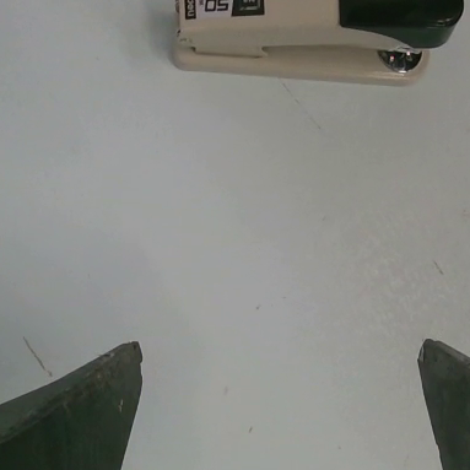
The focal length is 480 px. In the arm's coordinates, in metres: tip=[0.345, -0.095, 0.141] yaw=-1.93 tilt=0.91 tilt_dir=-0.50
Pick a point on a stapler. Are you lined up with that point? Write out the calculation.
Stapler: pixel (373, 38)
Going straight down, the gripper lands at: (240, 325)
Offset right in the image ≈ 0.065 m
Offset up in the image ≈ 0.151 m
Image right, in the arm's axes = (cos(yaw), sin(yaw)) = (cos(-1.93), sin(-1.93)) = (-0.352, -0.936)
Image up, in the arm's axes = (-sin(yaw), cos(yaw)) = (0.936, -0.352)
Move = offset right × image right + offset up × image up = 0.065 × (-0.352, -0.936) + 0.151 × (0.936, -0.352) = (0.118, -0.114) m
Goal = tip + move = (0.345, -0.095) + (0.118, -0.114) = (0.463, -0.209) m
Distance to move = √(0.118² + (-0.114)²) = 0.164 m
Lined up (within 0.02 m)? 0.164 ≥ 0.02, so no
